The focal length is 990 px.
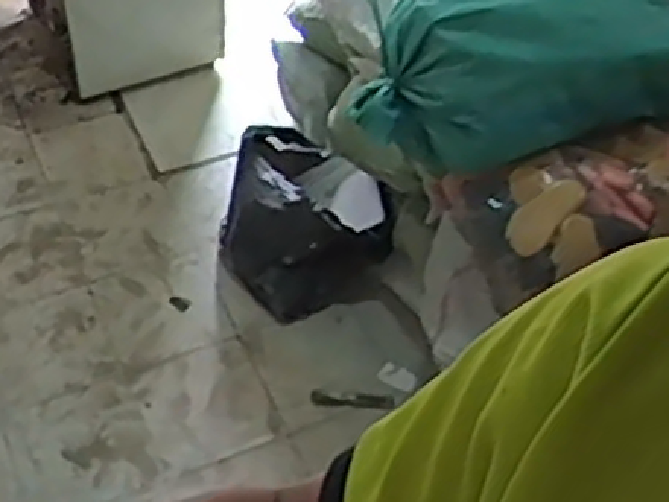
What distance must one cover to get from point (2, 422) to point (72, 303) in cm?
33.8

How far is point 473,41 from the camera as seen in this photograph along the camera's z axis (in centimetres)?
152.2

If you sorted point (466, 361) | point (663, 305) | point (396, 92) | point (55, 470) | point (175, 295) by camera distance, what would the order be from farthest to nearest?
point (175, 295)
point (55, 470)
point (396, 92)
point (466, 361)
point (663, 305)

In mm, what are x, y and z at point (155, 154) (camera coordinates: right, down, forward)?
(-500, -270, 2749)

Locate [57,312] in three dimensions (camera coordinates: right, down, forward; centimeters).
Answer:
(-67.1, 14.9, 236.9)

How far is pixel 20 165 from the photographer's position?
267.3 cm

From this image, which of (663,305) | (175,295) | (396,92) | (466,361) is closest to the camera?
(663,305)

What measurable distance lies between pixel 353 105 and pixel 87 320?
1.067m

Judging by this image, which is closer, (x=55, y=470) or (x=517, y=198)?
(x=517, y=198)

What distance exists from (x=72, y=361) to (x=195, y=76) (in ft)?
3.099

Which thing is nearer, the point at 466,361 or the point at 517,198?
the point at 466,361

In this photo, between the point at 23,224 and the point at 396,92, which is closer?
the point at 396,92

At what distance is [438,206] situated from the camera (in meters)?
1.797

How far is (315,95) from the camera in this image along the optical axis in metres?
2.759

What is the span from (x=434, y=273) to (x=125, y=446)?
77.9cm

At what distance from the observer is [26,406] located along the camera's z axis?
221.4cm

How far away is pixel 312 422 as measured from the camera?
2354mm

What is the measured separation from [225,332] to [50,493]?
1.898 feet

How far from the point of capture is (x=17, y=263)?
242.6cm

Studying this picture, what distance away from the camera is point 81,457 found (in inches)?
86.12

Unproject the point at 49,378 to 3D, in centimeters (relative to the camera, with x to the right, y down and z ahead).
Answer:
(-65.0, 29.0, 223.5)

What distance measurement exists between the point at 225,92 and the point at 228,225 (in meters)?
0.524

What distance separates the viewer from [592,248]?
1652mm
